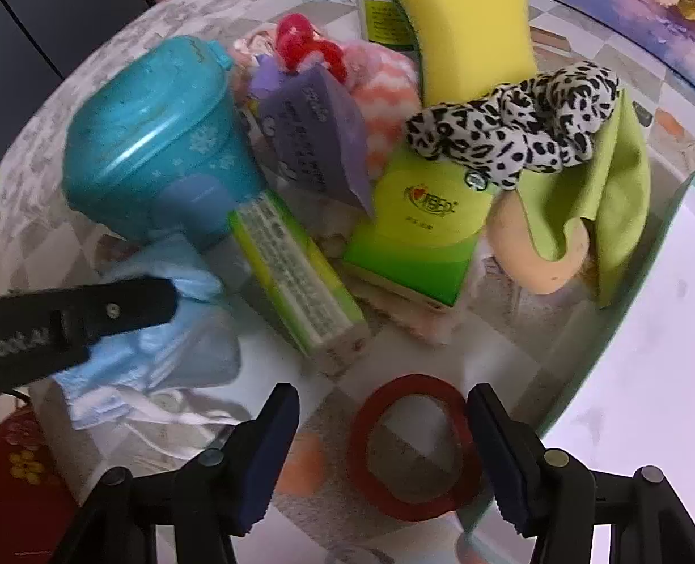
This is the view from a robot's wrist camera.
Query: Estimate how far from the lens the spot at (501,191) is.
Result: 0.140 metres.
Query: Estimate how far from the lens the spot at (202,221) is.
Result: 0.153 metres.
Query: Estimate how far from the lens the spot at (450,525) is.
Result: 0.115 metres.
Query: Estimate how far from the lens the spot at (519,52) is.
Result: 0.135 metres.
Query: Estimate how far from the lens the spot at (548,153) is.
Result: 0.107 metres.
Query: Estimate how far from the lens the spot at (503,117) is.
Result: 0.121 metres.
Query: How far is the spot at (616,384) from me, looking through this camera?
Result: 0.118 metres.
